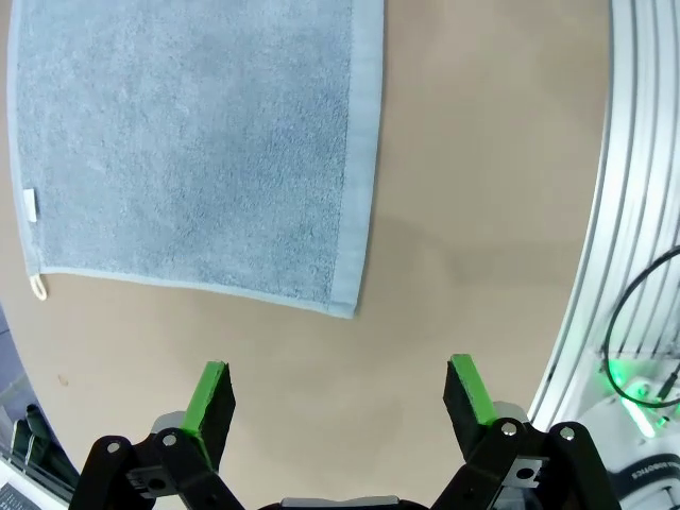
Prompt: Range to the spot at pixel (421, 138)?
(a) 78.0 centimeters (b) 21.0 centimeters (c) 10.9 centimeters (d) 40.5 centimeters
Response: (b) 21.0 centimeters

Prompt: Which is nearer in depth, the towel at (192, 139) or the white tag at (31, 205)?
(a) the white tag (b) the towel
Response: (b) the towel

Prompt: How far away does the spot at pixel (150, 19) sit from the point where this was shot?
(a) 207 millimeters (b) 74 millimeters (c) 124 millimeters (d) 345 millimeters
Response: (a) 207 millimeters

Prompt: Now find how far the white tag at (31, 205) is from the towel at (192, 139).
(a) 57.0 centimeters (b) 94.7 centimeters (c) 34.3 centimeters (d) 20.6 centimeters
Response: (d) 20.6 centimeters

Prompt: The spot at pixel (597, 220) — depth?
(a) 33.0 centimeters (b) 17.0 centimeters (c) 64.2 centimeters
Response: (a) 33.0 centimeters

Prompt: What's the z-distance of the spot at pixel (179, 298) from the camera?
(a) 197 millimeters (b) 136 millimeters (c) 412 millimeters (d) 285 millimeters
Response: (d) 285 millimeters

